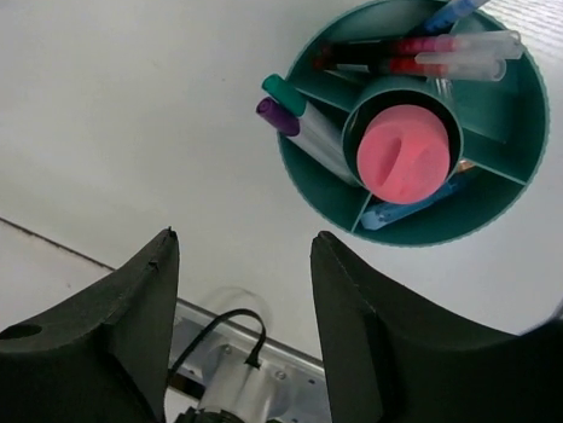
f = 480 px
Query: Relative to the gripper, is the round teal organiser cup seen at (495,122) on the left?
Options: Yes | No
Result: No
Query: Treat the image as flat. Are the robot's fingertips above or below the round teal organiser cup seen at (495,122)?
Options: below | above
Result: below
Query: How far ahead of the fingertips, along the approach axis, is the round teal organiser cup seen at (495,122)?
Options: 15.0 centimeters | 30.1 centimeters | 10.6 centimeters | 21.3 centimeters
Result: 15.0 centimeters
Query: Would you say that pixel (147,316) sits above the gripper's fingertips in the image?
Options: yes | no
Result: no
